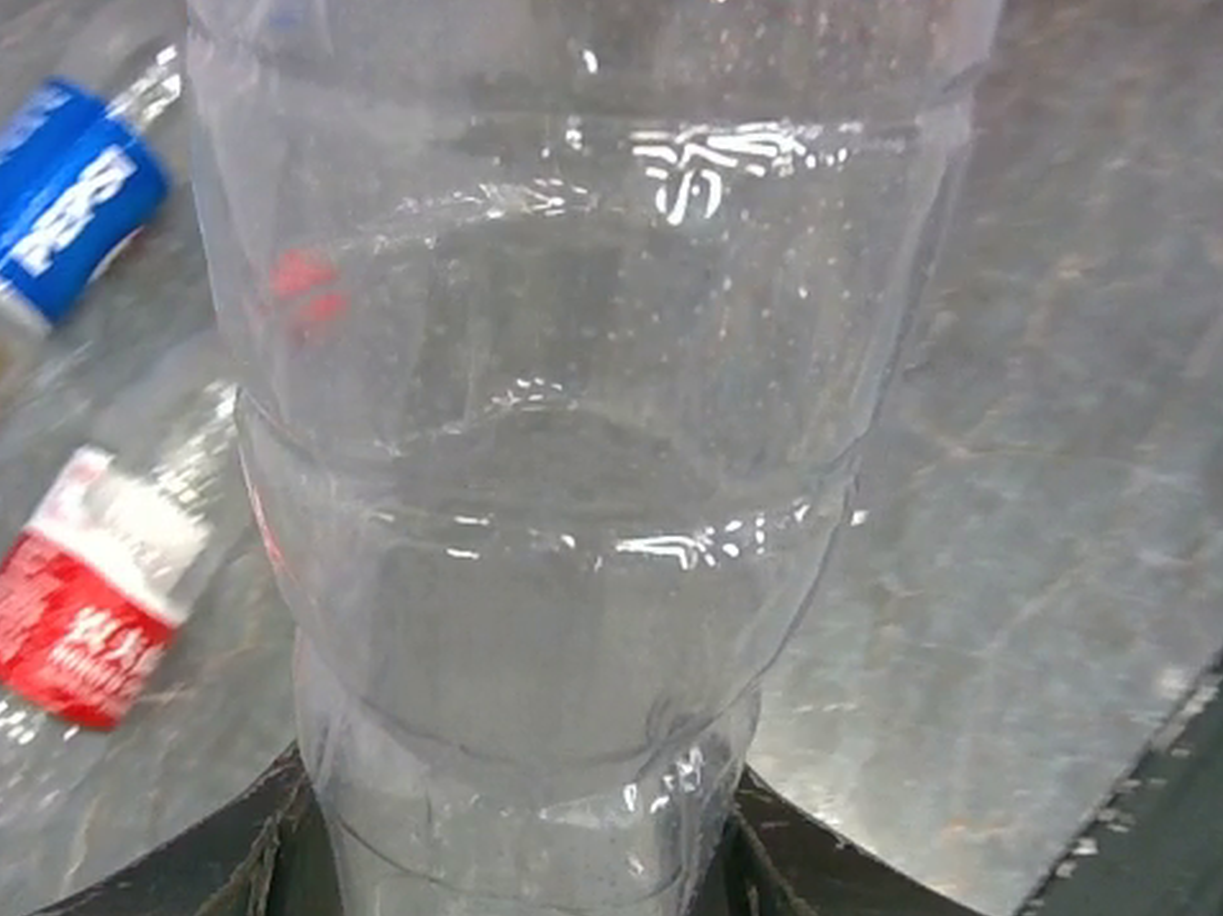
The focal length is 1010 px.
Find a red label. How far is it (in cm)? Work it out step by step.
Pixel: (49, 632)
Edge pixels: (24, 696), (102, 578)
Size in pixels = √((102 − 24)² + (696 − 578)²) = 141 px
True size ≈ 4.5 cm
Distance = focal length × true size / size in pixels = 1010 × 4.5 / 141 = 32.2 cm
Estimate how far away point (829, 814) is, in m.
0.392
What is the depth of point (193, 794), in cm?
37.8
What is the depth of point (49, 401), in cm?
40.4
